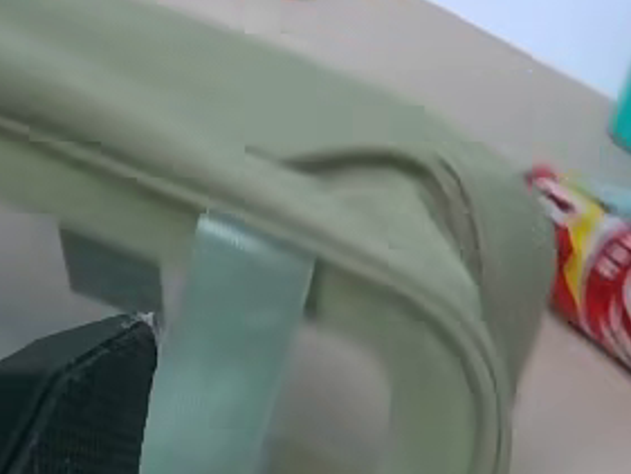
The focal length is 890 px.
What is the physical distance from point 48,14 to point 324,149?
76 millimetres

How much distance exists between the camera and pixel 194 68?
202 millimetres

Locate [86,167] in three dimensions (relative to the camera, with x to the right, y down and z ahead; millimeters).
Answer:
(-45, -14, 178)

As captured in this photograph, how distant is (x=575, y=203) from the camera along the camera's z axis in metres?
0.410

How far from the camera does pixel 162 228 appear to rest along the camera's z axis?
17.4cm

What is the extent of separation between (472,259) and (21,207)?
0.094 m

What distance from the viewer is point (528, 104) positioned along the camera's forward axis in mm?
650

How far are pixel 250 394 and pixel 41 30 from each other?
0.096 metres

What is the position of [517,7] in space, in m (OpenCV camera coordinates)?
(0.168, -0.191, 0.733)

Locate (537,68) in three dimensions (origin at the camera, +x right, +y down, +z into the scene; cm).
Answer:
(18.2, -13.8, 72.0)

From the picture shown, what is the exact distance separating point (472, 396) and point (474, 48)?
23.81 inches

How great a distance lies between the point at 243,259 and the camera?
164mm

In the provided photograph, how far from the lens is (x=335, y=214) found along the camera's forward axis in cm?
16.4

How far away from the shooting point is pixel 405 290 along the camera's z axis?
0.157 m

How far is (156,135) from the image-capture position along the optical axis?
0.172m

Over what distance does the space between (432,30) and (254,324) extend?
0.616 m

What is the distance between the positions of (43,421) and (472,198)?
132mm

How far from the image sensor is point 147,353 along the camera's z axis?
0.102m
